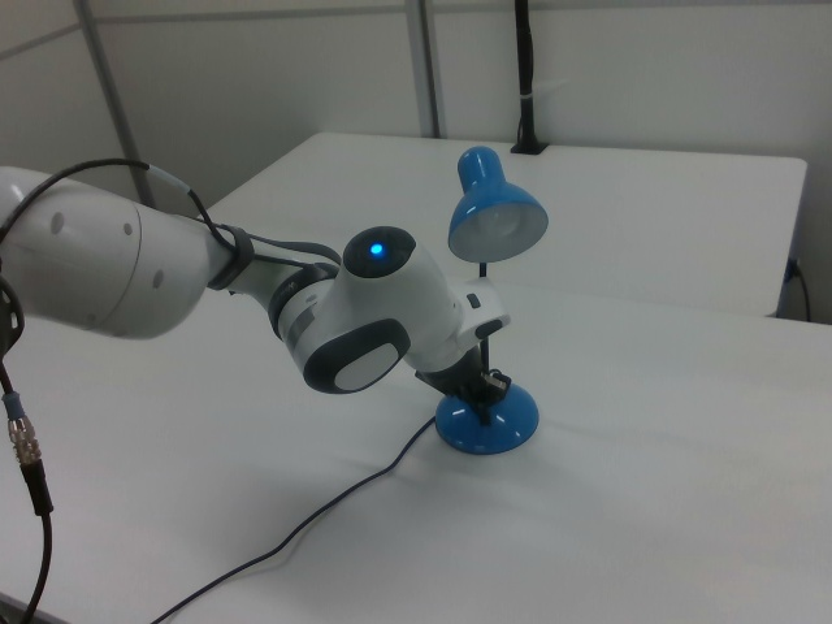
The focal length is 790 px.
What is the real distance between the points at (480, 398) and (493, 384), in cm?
5.8
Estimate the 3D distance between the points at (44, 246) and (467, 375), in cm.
49.1
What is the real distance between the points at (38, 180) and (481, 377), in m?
0.536
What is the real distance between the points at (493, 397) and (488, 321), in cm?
13.4
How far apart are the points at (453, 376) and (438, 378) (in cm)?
1.7
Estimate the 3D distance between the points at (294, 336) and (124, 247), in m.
0.235
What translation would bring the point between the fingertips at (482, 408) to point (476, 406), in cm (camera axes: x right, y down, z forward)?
-1.1, -0.7, -3.3
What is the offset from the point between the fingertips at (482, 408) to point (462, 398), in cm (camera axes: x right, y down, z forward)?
-3.0, -1.8, -4.0
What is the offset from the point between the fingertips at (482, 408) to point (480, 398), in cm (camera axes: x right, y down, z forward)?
-0.8, -1.9, -5.0
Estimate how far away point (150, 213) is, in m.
0.621
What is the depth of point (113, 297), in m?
0.590
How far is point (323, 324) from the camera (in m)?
0.768
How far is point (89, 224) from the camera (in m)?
0.570
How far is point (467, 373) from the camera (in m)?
0.904
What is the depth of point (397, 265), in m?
0.744
